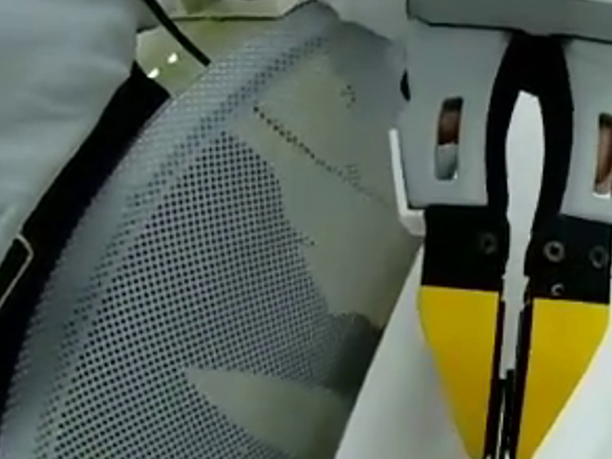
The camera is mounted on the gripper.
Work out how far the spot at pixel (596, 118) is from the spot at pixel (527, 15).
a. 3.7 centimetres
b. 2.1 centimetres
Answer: a
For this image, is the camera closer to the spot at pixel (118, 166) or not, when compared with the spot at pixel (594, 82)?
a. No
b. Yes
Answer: a
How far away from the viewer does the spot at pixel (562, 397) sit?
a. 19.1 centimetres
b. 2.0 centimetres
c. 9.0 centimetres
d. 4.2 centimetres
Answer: c
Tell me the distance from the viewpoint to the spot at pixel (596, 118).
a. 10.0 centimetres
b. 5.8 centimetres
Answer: a
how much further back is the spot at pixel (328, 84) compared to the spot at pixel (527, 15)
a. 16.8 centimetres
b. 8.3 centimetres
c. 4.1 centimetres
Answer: a
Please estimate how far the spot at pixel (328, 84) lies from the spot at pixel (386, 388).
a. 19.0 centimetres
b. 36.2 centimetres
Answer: a
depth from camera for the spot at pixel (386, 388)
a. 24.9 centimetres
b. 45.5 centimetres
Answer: a
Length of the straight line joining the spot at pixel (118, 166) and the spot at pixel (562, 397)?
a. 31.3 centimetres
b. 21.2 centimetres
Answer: b
